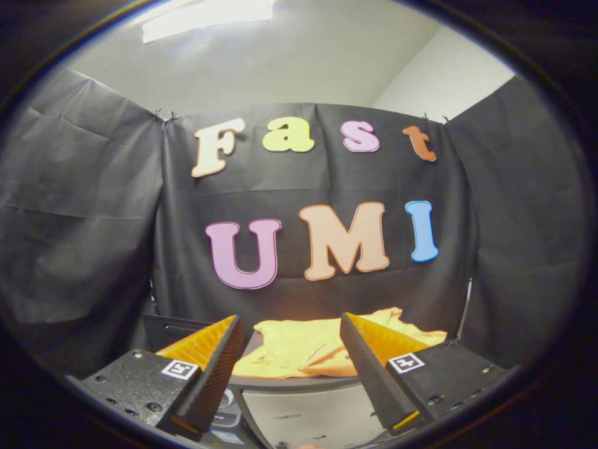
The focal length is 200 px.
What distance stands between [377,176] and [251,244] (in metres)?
0.58

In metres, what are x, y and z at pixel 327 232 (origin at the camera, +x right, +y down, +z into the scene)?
(0.098, 0.033, 0.700)

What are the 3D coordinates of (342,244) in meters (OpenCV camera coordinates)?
(0.151, 0.080, 0.695)

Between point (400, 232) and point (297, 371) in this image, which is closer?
point (297, 371)

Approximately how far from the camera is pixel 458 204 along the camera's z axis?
2.450ft

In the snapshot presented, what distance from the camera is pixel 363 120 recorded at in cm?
84.6

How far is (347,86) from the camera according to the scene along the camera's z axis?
1494mm

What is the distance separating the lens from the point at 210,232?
28.51 inches

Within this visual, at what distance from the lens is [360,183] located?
2.480 ft

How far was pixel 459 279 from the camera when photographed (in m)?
0.69

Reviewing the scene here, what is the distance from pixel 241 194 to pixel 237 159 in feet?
0.60

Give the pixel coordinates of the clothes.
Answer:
(319, 349)

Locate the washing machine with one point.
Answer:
(299, 412)

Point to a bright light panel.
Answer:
(207,15)

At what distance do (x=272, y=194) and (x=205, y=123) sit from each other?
58.6 cm

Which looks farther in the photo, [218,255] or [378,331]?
[218,255]

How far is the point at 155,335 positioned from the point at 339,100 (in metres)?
2.39

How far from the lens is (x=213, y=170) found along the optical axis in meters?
0.76

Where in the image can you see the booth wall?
(75, 217)

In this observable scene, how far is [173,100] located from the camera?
1207 millimetres

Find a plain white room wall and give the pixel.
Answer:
(438, 75)
